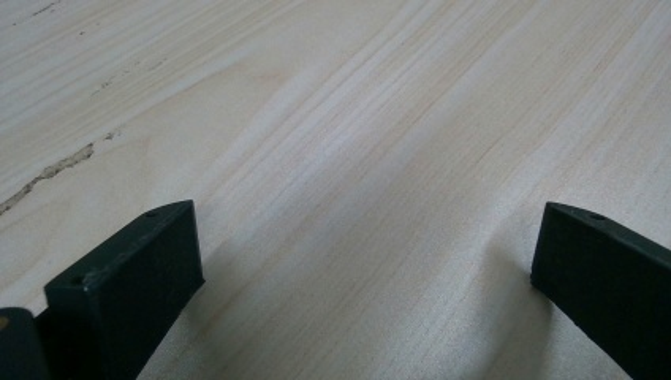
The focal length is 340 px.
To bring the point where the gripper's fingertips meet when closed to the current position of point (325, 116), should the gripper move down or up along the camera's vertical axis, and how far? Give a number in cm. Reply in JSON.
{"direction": "up", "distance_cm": 3.4}

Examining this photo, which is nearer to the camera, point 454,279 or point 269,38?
point 454,279

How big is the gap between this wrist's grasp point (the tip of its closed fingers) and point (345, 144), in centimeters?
2.4

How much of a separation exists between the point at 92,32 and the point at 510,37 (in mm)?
176

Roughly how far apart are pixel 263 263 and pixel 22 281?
6.9cm

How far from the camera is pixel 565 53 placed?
139 millimetres

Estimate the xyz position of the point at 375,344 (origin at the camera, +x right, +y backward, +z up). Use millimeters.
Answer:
(11, -91, -41)

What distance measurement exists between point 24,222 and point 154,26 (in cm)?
9.1

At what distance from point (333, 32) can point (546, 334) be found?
0.13 m

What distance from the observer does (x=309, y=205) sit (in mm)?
109

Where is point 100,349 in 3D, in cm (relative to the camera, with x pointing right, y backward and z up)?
(-3.7, -5.3, -2.5)

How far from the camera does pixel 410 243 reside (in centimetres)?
10.3

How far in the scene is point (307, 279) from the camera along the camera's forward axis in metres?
0.10

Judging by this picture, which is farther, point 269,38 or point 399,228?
point 269,38

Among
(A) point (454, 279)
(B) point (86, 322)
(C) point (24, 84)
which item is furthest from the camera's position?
(C) point (24, 84)

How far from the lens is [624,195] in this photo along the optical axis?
0.361 feet

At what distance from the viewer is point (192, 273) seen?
8.2 cm

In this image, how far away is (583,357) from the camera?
0.293 feet

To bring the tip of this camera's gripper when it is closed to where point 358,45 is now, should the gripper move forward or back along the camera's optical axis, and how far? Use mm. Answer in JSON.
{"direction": "forward", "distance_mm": 27}

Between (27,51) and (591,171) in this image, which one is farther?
(27,51)

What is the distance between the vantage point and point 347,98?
0.419 feet

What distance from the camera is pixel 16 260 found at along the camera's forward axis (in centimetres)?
10.0

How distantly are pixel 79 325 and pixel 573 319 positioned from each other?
0.09 metres

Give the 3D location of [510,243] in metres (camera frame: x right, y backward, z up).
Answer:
(0.053, -0.103, -0.016)

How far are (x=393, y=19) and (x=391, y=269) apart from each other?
4.25 inches

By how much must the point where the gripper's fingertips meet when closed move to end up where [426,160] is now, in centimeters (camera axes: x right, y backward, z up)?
(2.1, -0.2, 1.7)

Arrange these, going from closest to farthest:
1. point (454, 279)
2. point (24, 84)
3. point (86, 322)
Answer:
point (86, 322) → point (454, 279) → point (24, 84)
